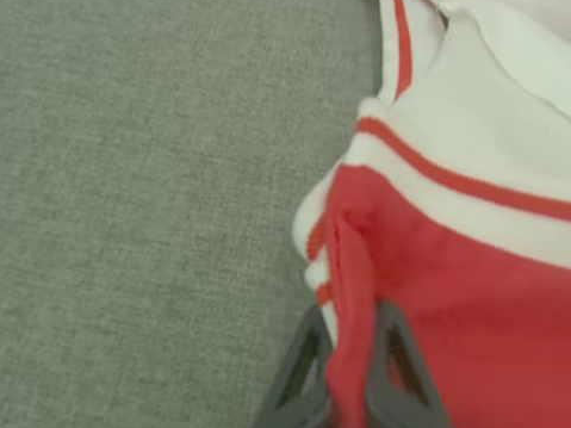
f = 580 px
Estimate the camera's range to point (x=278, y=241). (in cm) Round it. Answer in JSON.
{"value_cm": 14}
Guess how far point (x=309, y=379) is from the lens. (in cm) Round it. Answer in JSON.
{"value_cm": 8}
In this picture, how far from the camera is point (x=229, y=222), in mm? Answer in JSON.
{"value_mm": 139}
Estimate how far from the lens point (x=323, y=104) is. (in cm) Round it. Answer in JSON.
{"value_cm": 16}
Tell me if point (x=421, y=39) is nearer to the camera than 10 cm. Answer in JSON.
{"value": false}
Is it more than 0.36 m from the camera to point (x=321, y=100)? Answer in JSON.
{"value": false}
